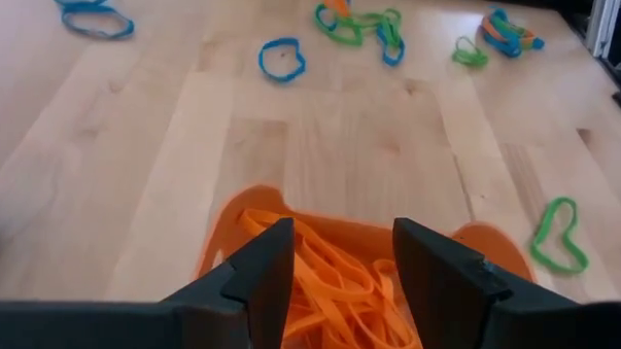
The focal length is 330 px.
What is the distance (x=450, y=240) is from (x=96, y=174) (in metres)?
0.232

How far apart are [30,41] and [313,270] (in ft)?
1.079

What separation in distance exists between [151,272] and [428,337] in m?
0.167

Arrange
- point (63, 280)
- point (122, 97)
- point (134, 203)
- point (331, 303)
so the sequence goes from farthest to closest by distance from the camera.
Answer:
point (122, 97) > point (134, 203) > point (63, 280) > point (331, 303)

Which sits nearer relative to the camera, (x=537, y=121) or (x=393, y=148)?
(x=393, y=148)

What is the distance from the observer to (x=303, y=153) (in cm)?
26.2

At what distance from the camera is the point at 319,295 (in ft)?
0.519

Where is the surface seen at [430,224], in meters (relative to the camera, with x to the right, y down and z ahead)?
(0.086, 0.036, 0.237)

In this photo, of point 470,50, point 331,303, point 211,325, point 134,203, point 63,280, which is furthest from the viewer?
point 470,50

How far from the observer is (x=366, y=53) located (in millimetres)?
354

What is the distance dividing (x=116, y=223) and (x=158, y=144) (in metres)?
0.068

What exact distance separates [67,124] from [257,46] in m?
0.180

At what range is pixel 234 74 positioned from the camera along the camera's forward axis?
0.308 meters

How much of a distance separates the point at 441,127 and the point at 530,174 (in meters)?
0.084

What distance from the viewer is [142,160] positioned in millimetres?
240

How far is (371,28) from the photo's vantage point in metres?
0.385

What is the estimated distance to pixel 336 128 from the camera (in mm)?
283

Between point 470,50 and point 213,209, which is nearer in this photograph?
point 213,209

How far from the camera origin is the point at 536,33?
428 mm

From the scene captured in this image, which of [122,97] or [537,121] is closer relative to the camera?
[122,97]

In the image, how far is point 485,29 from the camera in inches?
15.85

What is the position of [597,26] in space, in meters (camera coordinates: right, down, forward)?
(0.364, -0.188, 0.417)

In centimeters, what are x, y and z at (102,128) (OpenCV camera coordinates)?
(-15.7, -3.5, 25.3)
